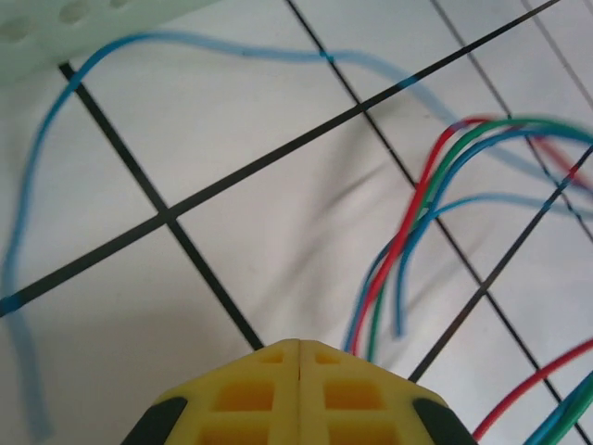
### Robot, how far are your fingertips from the white basket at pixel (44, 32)?
109 mm

